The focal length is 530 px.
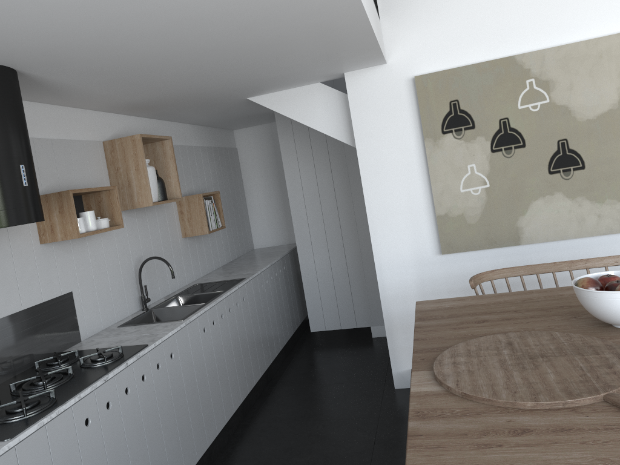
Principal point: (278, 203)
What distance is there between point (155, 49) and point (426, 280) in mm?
2407

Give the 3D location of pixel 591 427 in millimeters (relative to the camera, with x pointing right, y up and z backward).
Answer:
(764, -547, -1306)

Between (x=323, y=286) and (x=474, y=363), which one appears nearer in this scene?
(x=474, y=363)

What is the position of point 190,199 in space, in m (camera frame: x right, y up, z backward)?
(-0.74, 0.04, -4.48)

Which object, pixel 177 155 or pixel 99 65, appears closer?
pixel 99 65

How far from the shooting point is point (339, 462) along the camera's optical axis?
3001mm

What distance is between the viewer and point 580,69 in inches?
131

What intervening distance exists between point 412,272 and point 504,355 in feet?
6.45

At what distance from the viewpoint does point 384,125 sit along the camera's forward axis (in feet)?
12.2

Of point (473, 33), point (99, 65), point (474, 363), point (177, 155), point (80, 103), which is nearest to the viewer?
point (474, 363)

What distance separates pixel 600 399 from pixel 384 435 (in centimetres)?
201

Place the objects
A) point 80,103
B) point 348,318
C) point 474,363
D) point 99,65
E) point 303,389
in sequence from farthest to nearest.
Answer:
1. point 348,318
2. point 303,389
3. point 80,103
4. point 99,65
5. point 474,363

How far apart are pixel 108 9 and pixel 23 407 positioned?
1489 millimetres

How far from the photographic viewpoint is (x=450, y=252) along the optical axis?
11.9 ft

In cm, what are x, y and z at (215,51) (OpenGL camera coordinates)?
(-31, 74, -261)

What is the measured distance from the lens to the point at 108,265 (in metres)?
3.47

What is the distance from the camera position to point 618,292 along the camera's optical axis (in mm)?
1801

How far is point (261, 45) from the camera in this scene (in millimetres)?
2655

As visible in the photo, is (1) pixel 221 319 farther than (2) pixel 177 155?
No

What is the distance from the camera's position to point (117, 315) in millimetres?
3476

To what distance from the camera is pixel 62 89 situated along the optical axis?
285 centimetres

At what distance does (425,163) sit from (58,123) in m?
2.39

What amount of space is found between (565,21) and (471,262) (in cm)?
165
